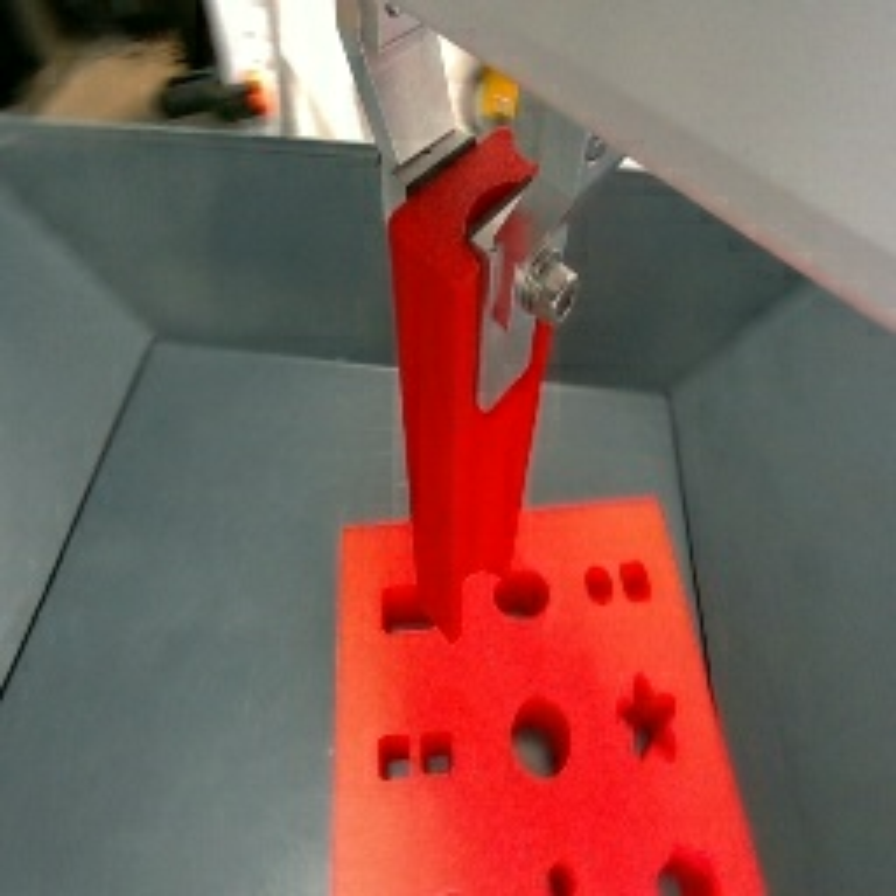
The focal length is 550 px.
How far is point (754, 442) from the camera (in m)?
0.42
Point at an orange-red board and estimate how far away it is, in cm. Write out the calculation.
Pixel: (586, 656)
Opposite edges: (337, 698), (708, 698)
Size in pixels = 708 − 337 = 371 px
True size ≈ 22.8 cm
Depth = focal length × true size / size in pixels = 550 × 22.8 / 371 = 33.8 cm
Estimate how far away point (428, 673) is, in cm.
34.0
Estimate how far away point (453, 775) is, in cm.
31.5
